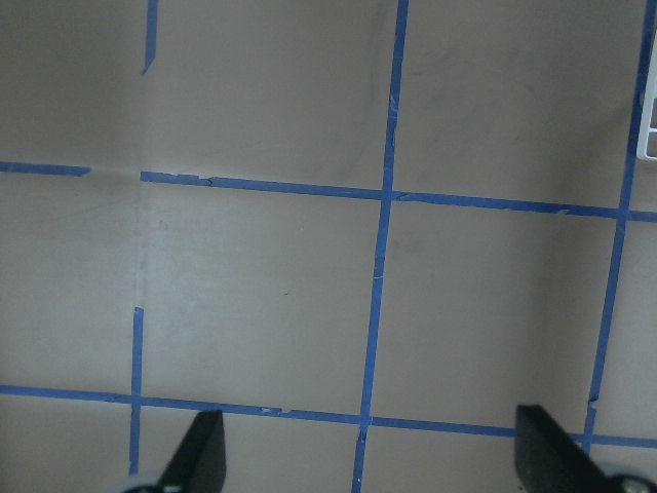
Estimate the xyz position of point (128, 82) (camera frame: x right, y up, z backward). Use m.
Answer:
(-0.200, 0.165, -0.473)

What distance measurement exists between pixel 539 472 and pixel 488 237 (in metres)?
0.381

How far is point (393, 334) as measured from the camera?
503mm

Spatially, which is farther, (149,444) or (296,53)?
(149,444)

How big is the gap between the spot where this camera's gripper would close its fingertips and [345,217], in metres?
0.339

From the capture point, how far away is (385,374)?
1.672 feet

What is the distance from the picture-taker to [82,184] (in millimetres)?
488

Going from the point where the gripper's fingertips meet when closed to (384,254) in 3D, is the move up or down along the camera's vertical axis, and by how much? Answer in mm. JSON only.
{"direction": "up", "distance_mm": 52}

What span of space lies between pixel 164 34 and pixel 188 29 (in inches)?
0.94

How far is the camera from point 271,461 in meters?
0.525

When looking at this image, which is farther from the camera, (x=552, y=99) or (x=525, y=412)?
(x=552, y=99)

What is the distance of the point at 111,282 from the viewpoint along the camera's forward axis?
1.644 ft

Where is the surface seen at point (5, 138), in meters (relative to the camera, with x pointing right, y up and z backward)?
(-0.330, 0.112, -0.483)

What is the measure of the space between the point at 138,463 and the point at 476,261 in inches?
16.92

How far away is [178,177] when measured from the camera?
485 millimetres

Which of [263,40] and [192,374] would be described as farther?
[192,374]

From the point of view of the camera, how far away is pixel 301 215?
48.8 centimetres

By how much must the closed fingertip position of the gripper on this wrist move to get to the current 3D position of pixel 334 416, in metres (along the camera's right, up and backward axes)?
(-0.008, -0.124, -0.357)

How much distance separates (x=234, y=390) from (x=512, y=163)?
1.227ft

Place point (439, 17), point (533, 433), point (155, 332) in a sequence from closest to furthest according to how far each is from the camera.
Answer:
point (533, 433) < point (439, 17) < point (155, 332)

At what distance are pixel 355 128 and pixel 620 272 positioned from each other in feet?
1.015

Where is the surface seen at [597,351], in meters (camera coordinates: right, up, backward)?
(0.283, -0.109, -0.502)

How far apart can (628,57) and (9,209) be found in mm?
640

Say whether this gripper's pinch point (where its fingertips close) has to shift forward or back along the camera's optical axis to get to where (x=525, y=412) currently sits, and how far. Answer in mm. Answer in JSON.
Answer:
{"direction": "back", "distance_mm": 21}

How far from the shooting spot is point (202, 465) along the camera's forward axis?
0.124 meters

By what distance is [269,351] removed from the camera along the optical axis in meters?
0.508

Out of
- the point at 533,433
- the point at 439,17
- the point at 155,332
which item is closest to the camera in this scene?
the point at 533,433
